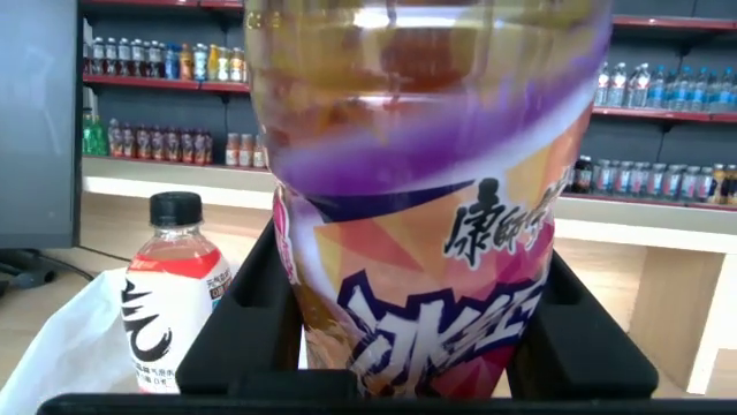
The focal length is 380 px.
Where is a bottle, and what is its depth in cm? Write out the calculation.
Position in the image: (699, 93)
Opposite edges: (697, 111), (701, 66)
Size in pixels = √((701 - 697)² + (111 - 66)²) = 45 px
Physical size ≈ 17.2 cm
Distance from the camera = focal length × physical size / size in pixels = 380 × 17.2 / 45 = 145.2 cm
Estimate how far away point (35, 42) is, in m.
0.405
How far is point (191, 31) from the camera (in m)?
1.678
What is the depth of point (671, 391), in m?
0.397
